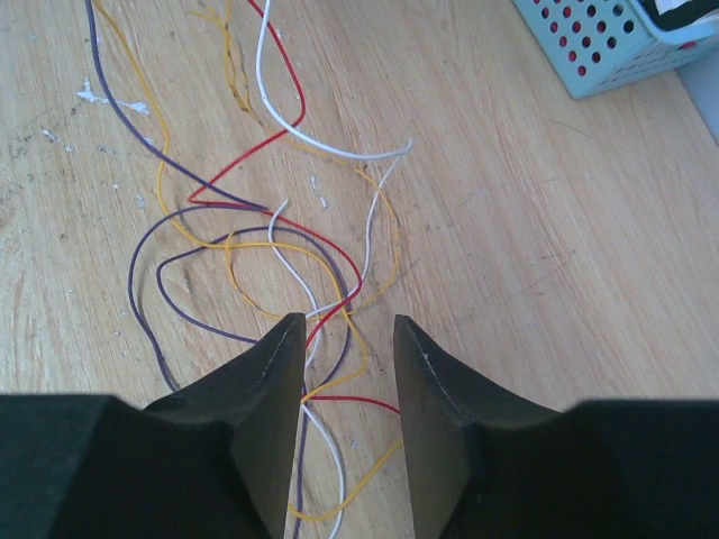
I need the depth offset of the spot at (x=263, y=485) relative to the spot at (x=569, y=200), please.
-26.3 cm
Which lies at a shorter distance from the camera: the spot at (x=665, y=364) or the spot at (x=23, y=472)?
the spot at (x=23, y=472)
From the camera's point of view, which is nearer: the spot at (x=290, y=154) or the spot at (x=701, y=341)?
the spot at (x=290, y=154)
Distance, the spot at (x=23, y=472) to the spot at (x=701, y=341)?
42.7 cm
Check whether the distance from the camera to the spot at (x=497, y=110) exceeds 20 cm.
yes
